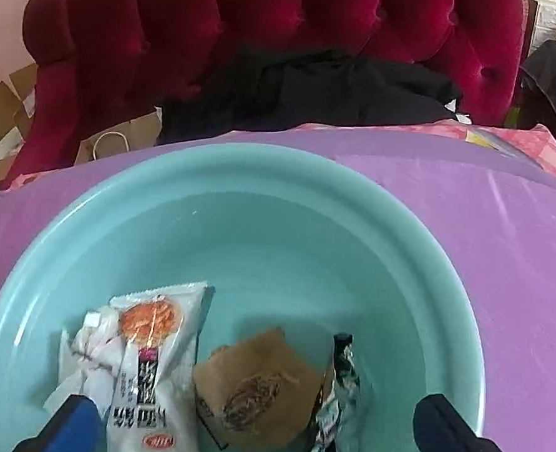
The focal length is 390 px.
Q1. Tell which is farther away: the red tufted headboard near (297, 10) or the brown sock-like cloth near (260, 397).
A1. The red tufted headboard

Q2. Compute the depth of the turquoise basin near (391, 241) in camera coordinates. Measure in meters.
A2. 0.189 m

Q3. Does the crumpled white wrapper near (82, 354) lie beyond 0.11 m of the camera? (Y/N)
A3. Y

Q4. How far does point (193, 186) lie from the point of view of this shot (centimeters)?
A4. 24.0 cm

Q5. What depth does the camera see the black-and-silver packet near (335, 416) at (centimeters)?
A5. 18.5 cm

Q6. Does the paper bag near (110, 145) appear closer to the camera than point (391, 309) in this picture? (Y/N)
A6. N

